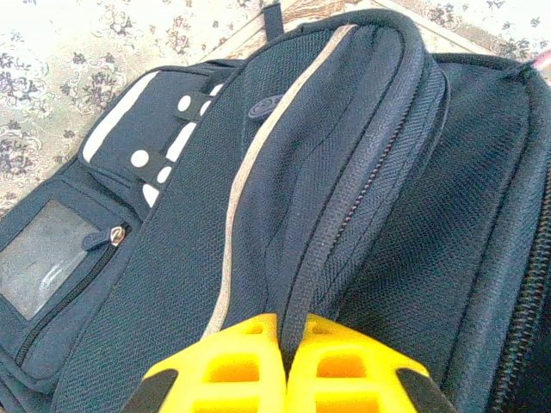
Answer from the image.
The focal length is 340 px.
**Question:** Report the depth value at point (62,28). I need it in millimeters.
**Answer:** 305 mm

**Question:** how far is it point (55,89) to point (319,118)
I need it in millimeters.
**Answer:** 334 mm

**Question:** Looking at this photo, would you say point (176,52) is nearer to the camera than point (319,118)? Reply YES or NO.
**Answer:** NO

**Question:** Report the point-to-point distance between point (176,52) and point (113,35). I need it in millimeters.
**Answer:** 88 mm

**Question:** Order point (55,89) and point (323,284) by distance to the camera: which is closest?
**Answer:** Point (323,284)

